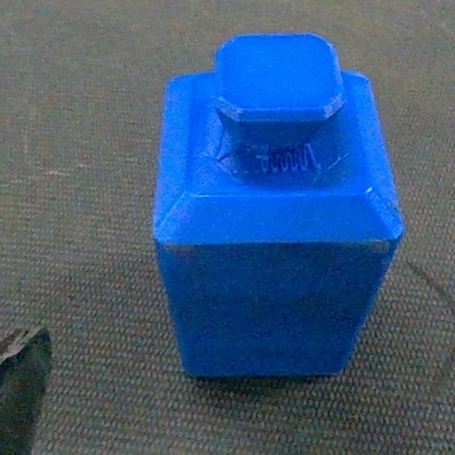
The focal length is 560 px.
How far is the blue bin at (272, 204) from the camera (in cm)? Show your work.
True size ≈ 4.6 cm
Opposite edges: (156, 204), (397, 204)
Apparent size = 397 − 156 = 241 px
Distance from the camera = focal length × true size ÷ apparent size = 560 × 4.6 ÷ 241 = 10.7 cm
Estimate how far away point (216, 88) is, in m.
0.10
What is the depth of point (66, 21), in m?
0.26
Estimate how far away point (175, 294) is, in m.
0.12
